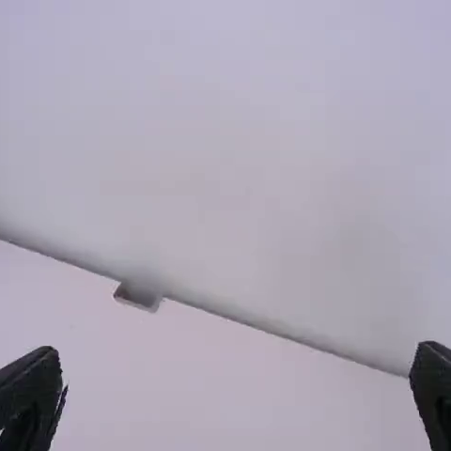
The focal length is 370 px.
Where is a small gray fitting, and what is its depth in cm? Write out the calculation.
Location: (137, 299)
Edge pixels: (115, 289), (159, 305)
Size in pixels = √((159 - 115)² + (305 - 289)²) = 47 px
Actual size ≈ 6.8 cm
Distance = focal length × actual size / size in pixels = 370 × 6.8 / 47 = 53.5 cm
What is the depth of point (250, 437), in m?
0.413
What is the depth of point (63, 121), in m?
0.428
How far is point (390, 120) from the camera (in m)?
0.333
